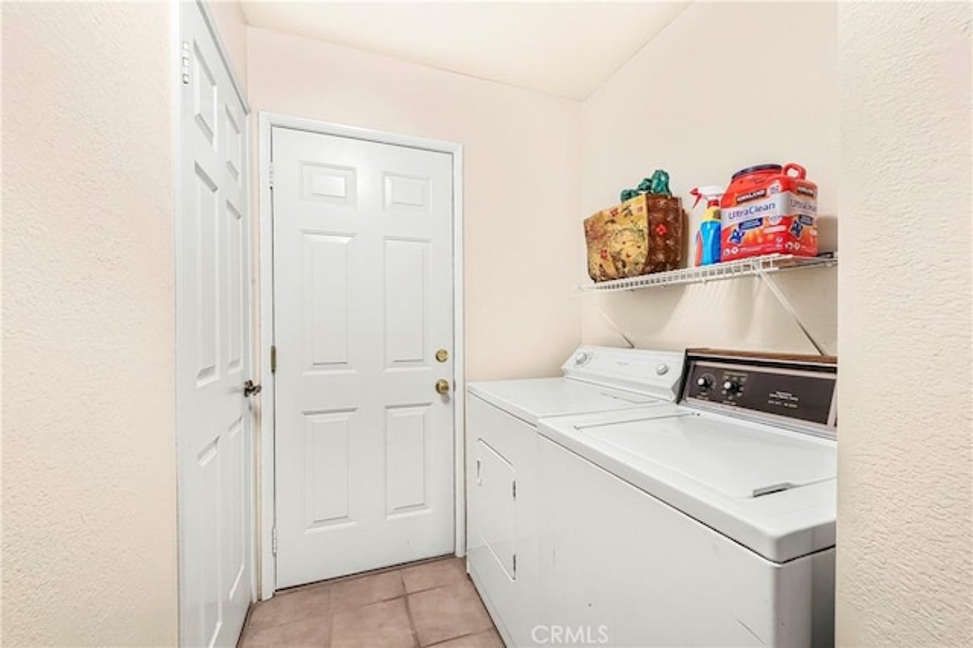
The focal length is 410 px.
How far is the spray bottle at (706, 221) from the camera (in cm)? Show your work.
Opposite edges: (706, 186), (711, 265)
True size ~ 28.1 cm
Size in the image = sqrt((711 - 706)**2 + (265 - 186)**2) = 79 px
Depth = focal length * true size / size in the image = 410 * 28.1 / 79 = 145.8 cm
